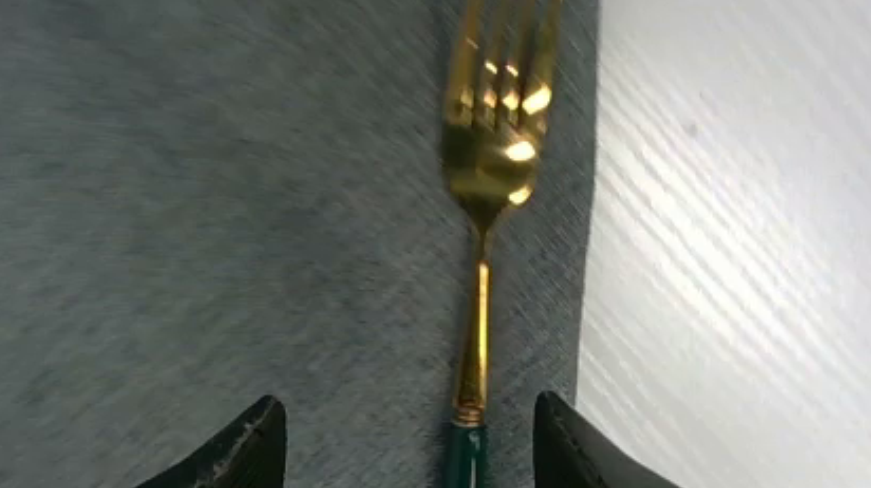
[request] how far forward must the claw go to be level with the napkin @ x=106, y=146
[millimeters] Format: JSON
[reply] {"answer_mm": 74}
[request] Is the fingertip distance to the fork @ x=474, y=400 shorter than 170 mm? Format: JSON
[reply] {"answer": true}
[request] For alignment with the napkin @ x=106, y=146, what lateral step should the arm take? [millimeters] Format: JSON Use signs: + is right.
[reply] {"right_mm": -72}
